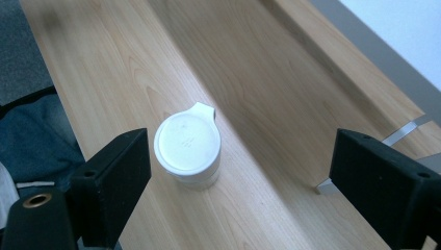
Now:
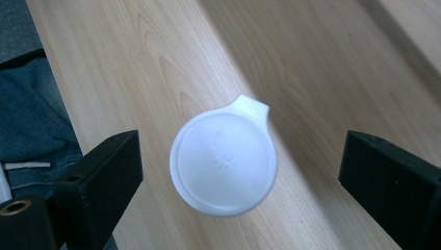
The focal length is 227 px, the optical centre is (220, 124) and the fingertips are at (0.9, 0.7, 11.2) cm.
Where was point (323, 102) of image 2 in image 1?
[274, 112]
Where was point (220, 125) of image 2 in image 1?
[184, 121]
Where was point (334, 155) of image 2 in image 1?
[284, 151]
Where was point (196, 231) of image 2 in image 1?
[179, 218]
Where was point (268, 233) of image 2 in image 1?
[237, 215]
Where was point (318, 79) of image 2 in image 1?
[269, 95]
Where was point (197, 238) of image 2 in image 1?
[180, 223]
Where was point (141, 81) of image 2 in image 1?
[133, 106]
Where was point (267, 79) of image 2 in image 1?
[230, 98]
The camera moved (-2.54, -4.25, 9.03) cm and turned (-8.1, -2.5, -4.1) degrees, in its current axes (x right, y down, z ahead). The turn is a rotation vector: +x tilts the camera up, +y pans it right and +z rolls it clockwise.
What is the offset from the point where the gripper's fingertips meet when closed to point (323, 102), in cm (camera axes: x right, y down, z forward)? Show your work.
Same point in image 1: (274, 112)
Lens distortion: small
Corrected for the turn = (274, 112) rotated by (8.1, 2.5, 4.1) degrees = (287, 83)
Shift in x = 287 − 323 = -36 px
Pixels from centre = 287 − 220 = 67 px
Depth = (focal length × move right − pixels from centre × move ahead) ÷ shift = (227 × (-2.54) − 67 × 9.03) ÷ (-36) = (-576.58 − 605.01) ÷ (-36) = -1181.59 ÷ (-36) = 32.8 cm
Right of the camera ≈ 15.1 cm
Down from the camera ≈ -3.2 cm
From the fingertips = (right, down, depth) − fingertips = (15.1, -3.2, 32.8) − (0.9, 0.7, 11.2) = (14.2, -3.9, 21.6) cm
If I closed now, would that point be between the fingertips? no
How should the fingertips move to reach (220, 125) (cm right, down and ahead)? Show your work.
Same point in image 1: (184, 121)
Lens distortion: small
Corrected for the turn = (184, 121) rotated by (8.1, 2.5, 4.1) degrees = (195, 87)
Shift in y = 87 − 125 = -38 px
Pixels from centre = 87 − 124 = -37 px
Depth = (focal length × move down − pixels from centre × move ahead) ÷ shift = (227 × (-4.25) − (-37) × 9.03) ÷ (-38) = (-964.75 − (-334.11)) ÷ (-38) = -630.64 ÷ (-38) = 16.6 cm
Right of the camera = (x − centre x) × depth ÷ focal length = (220 − 220) × 16.6 ÷ 227 = 0.0 cm
Down from the camera = (y − centre y) × depth ÷ focal length = (125 − 124) × 16.6 ÷ 227 = 0.1 cm
From the fingertips = (right, down, depth) − fingertips = (0.0, 0.1, 16.6) − (0.9, 0.7, 11.2) = (-0.9, -0.6, 5.4) cm
If I closed now, would that point be between the fingertips? no
